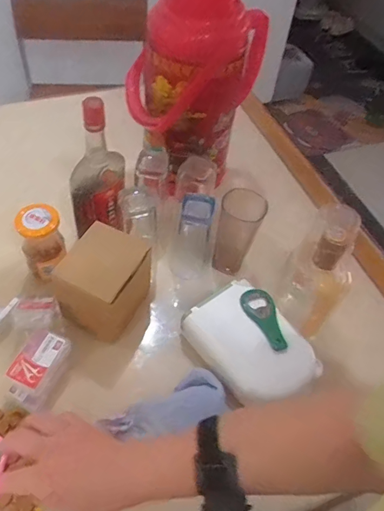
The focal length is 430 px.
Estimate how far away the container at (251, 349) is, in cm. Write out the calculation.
Opposite edges: (211, 295), (293, 394)
Physical size ≈ 17.4 cm
Size in pixels = √((293 − 211)² + (394 − 295)²) = 129 px
Distance from the camera = focal length × physical size / size in pixels = 430 × 17.4 / 129 = 58.0 cm
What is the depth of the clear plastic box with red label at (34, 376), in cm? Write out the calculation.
Opposite edges: (57, 334), (17, 404)
Physical size ≈ 10.2 cm
Size in pixels = √((57 − 17)² + (404 − 334)²) = 81 px
Distance from the camera = focal length × physical size / size in pixels = 430 × 10.2 / 81 = 54.1 cm
